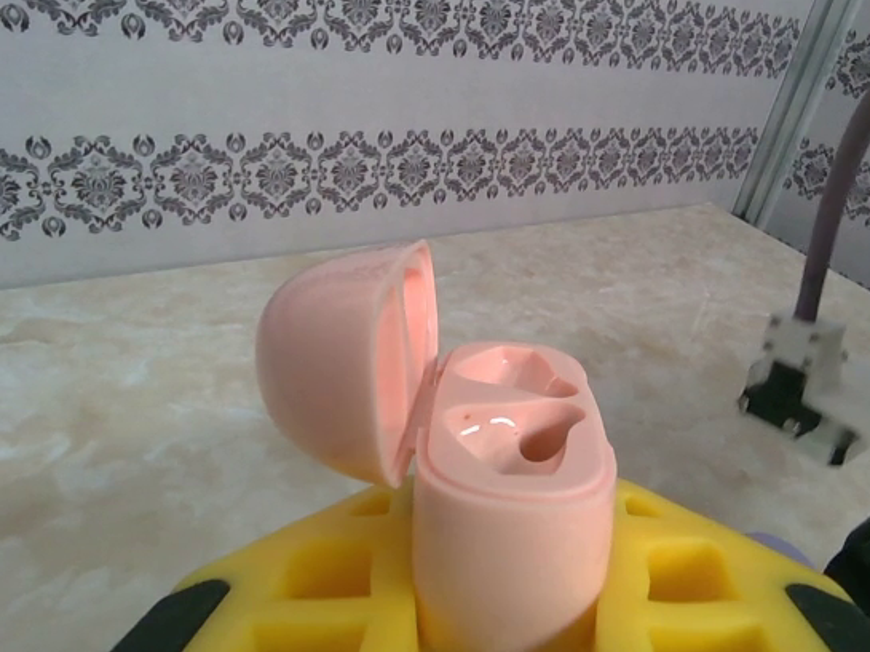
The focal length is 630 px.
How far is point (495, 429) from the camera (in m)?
0.074
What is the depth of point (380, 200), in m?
0.553
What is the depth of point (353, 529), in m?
0.072
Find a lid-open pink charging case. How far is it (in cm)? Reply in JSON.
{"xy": [498, 421], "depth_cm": 7.4}
